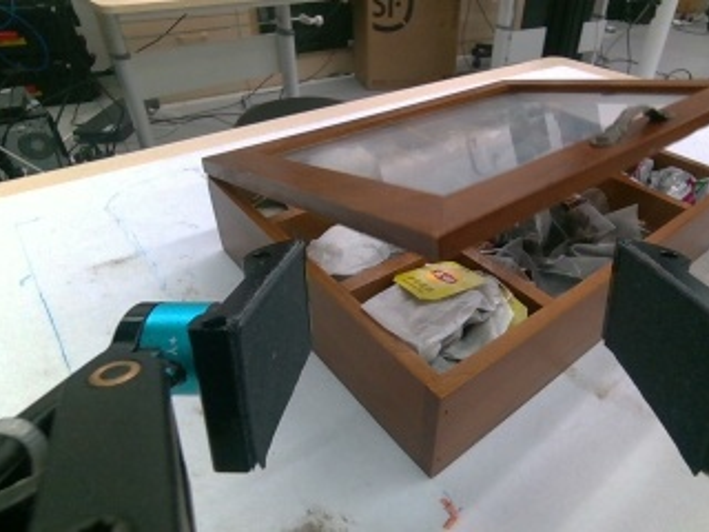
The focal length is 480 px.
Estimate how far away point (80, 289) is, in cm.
26.6
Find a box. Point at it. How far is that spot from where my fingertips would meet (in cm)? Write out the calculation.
Where the fingertips would meet: at (457, 297), depth ~ 11.4 cm
Box: at (404, 29), depth ~ 253.6 cm
Ahead = object depth - fingertip depth = 253.6 - 11.4 = 242.2 cm
Right of the fingertips ~ -7.6 cm
Down from the fingertips ~ -125.6 cm
Distance = sqrt(ahead**2 + right**2 + down**2) = sqrt(242.2**2 + (-7.6)**2 + (-125.6)**2) = 272.9 cm
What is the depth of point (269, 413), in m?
0.08
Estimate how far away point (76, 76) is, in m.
2.30
